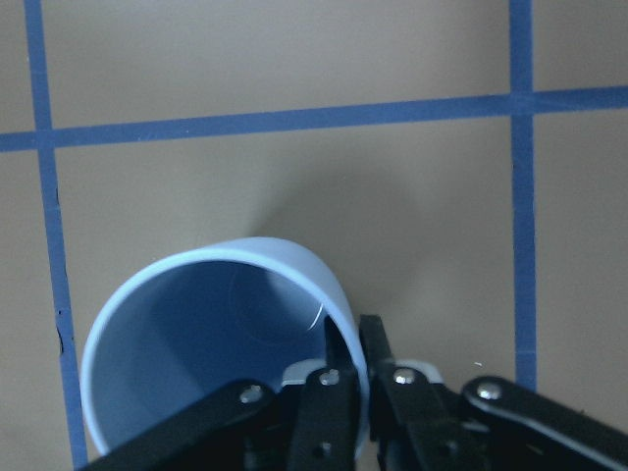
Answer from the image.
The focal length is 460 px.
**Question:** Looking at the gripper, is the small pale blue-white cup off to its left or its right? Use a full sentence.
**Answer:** Compared with the jaws, the small pale blue-white cup is off to the left.

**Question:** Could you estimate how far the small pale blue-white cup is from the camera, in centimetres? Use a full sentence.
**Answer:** The small pale blue-white cup appears at a camera distance of 21.7 centimeters.

